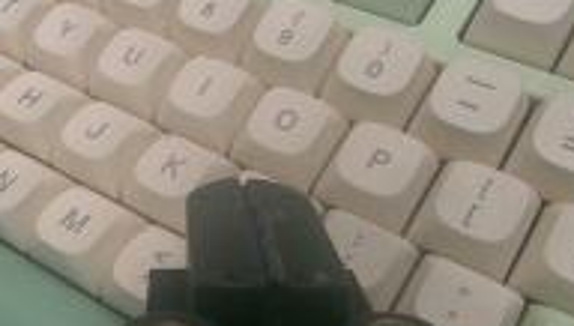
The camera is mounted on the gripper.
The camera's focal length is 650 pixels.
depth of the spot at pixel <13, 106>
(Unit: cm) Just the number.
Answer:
13.4
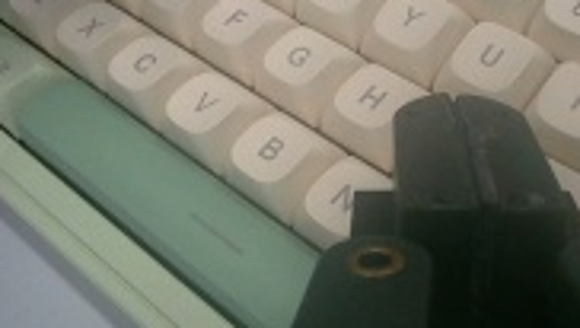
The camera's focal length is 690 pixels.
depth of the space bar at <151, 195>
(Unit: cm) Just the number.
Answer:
13.7
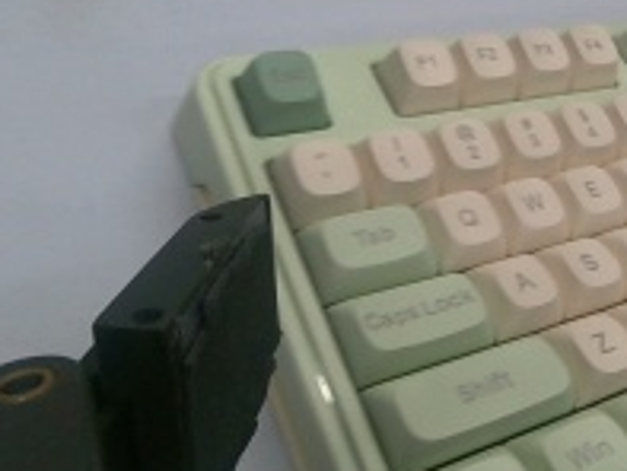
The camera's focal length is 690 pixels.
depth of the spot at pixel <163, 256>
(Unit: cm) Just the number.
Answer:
8.6
